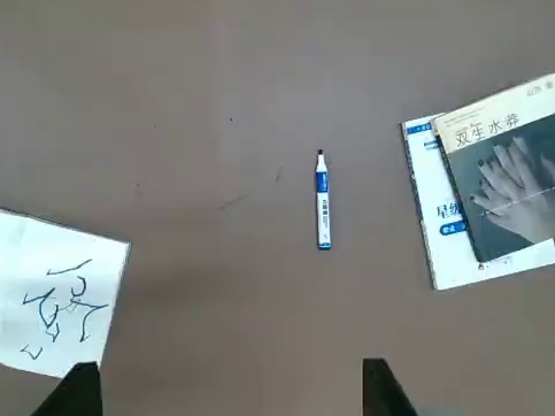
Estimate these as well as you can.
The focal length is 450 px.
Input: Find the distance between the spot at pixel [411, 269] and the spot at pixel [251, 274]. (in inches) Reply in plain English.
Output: Straight-line distance, the spot at pixel [411, 269] to the spot at pixel [251, 274]: 8.9 inches.
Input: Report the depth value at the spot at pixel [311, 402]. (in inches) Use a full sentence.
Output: The spot at pixel [311, 402] appears at a camera distance of 25.3 inches.
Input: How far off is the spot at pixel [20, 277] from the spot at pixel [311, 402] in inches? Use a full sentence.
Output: In the real scene, the spot at pixel [311, 402] and the spot at pixel [20, 277] are separated by 17.6 inches, point to point.
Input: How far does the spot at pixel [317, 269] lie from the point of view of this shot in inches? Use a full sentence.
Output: The z-distance from the camera to the spot at pixel [317, 269] is 24.6 inches.
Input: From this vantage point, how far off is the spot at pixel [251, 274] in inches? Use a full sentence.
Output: The z-distance from the camera to the spot at pixel [251, 274] is 24.4 inches.
